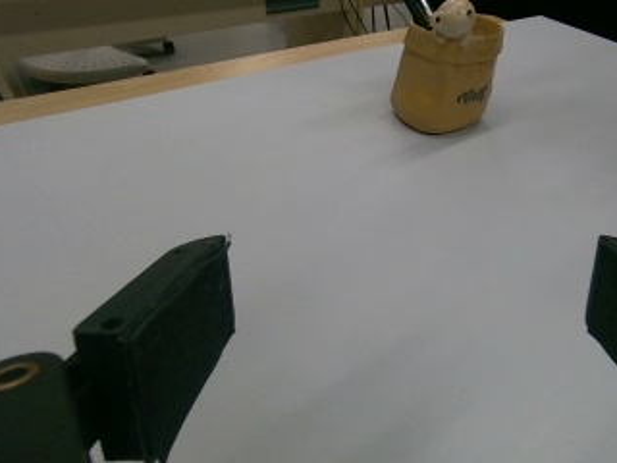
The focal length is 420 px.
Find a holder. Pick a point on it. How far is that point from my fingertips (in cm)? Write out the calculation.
Where the fingertips would meet: at (402, 258), depth ≈ 11.4 cm
Holder: at (444, 74), depth ≈ 31.5 cm
Ahead = object depth - fingertip depth = 31.5 - 11.4 = 20.1 cm
Right of the fingertips ≈ 4.9 cm
Down from the fingertips ≈ -12.6 cm
Total distance = √(ahead² + right² + down²) = √(20.1² + 4.9² + (-12.6)²) = 24.2 cm
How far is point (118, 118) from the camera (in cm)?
34.1
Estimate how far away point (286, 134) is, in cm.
33.9
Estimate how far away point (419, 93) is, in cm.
33.2
